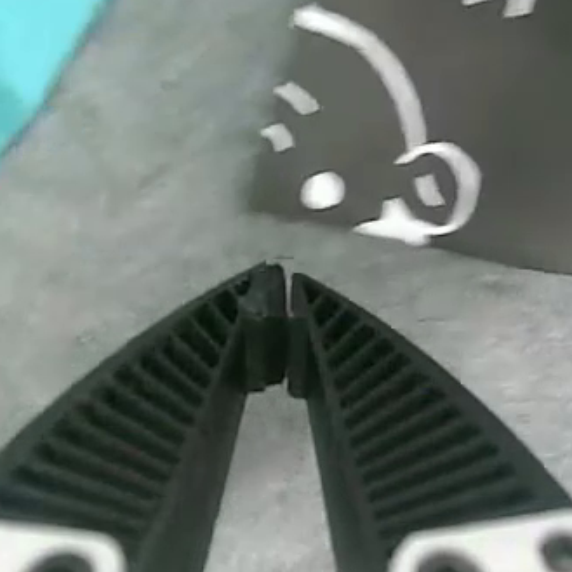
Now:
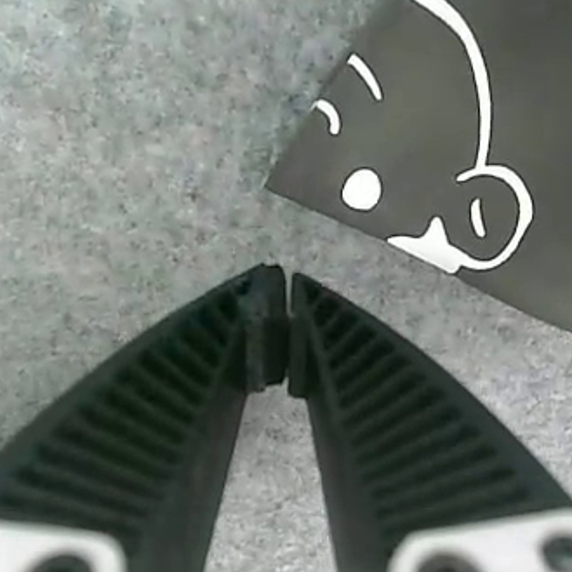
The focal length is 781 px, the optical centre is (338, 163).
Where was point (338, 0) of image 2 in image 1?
[258, 46]
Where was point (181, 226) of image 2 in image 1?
[185, 263]
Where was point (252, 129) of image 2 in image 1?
[221, 166]
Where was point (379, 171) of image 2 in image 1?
[336, 171]
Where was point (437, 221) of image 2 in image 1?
[392, 202]
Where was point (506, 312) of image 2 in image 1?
[489, 269]
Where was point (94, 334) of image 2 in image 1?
hidden
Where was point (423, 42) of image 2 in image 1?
[332, 58]
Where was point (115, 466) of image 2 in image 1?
on the gripper
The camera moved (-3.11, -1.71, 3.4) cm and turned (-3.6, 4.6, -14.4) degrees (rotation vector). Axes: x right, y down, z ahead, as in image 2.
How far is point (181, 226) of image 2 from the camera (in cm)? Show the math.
Same point in image 1: (185, 263)
Lens distortion: small
Without the rotation = (185, 263) rotated by (3.6, -4.6, 14.4) degrees = (106, 166)
Disparity in x = 106 - 181 = -75 px
Pixels from centre = 106 - 338 = -232 px
Depth = (focal length * move right - pixels from centre * move ahead) / disparity = (781 * (-3.11) - (-232) * 3.4) / (-75) = (-2428.91 - (-788.8)) / (-75) = -1640.11 / (-75) = 21.9 cm
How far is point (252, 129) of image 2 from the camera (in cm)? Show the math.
Same point in image 1: (221, 166)
Lens distortion: small
Without the rotation = (221, 166) rotated by (3.6, -4.6, 14.4) degrees = (165, 79)
Disparity in x = 165 - 252 = -87 px
Pixels from centre = 165 - 338 = -173 px
Depth = (focal length * move right - pixels from centre * move ahead) / disparity = (781 * (-3.11) - (-173) * 3.4) / (-87) = (-2428.91 - (-588.2)) / (-87) = -1840.71 / (-87) = 21.2 cm
